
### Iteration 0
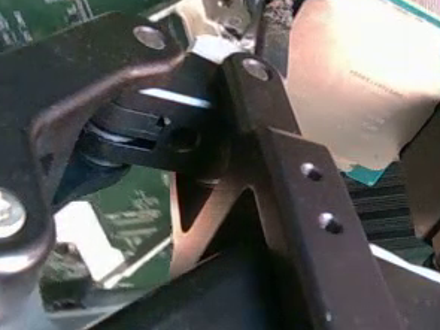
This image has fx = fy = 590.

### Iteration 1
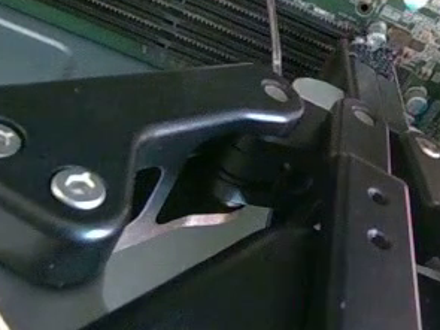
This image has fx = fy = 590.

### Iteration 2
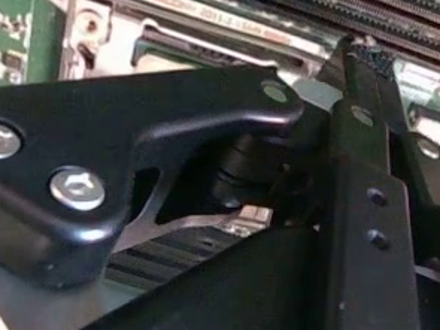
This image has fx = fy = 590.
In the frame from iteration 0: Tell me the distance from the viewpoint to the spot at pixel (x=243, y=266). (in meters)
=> 0.075 metres
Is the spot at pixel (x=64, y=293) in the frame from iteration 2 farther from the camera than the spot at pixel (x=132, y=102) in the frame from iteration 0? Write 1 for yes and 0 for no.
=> 0
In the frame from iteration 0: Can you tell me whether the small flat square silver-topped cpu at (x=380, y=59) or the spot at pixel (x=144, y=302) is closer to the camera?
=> The spot at pixel (x=144, y=302)
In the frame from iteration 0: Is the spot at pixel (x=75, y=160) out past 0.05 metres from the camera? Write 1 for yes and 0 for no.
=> 1
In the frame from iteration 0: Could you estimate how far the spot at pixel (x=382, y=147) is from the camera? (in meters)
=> 0.153 metres
